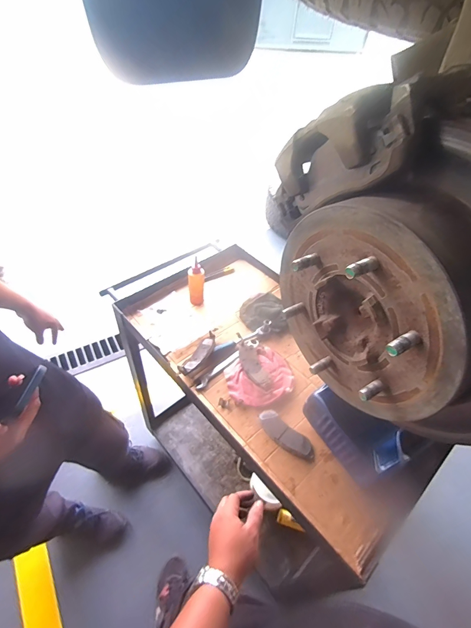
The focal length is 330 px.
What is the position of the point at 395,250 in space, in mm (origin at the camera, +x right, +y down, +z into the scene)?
(124, -49, 255)

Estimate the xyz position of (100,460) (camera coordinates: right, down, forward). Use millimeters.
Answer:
(-415, 449, 1008)

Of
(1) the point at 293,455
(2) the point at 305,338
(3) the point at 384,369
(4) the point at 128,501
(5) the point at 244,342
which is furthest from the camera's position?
(4) the point at 128,501

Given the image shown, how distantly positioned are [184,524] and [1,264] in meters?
2.030

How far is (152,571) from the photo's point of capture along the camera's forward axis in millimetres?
1205

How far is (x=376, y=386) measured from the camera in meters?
0.306

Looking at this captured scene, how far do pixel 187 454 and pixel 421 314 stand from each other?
1333mm

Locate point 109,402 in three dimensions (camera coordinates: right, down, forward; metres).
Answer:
(-0.684, 0.482, 1.785)

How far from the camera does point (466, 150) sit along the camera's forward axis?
0.240m

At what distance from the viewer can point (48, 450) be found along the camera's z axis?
30.35 inches

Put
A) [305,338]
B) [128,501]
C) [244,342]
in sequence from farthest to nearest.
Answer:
[128,501]
[244,342]
[305,338]

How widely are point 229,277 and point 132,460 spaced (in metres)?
0.862

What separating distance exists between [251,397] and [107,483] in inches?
36.79

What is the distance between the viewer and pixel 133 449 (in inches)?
53.58

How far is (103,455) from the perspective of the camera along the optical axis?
1.003 metres

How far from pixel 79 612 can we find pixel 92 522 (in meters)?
0.288

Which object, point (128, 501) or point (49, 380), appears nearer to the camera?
point (49, 380)

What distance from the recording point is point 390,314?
0.281m

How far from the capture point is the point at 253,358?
0.829 metres

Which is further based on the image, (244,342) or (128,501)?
(128,501)

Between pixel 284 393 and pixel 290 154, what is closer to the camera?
pixel 290 154

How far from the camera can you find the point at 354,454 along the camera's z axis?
62.8cm

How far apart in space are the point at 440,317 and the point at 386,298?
46 mm
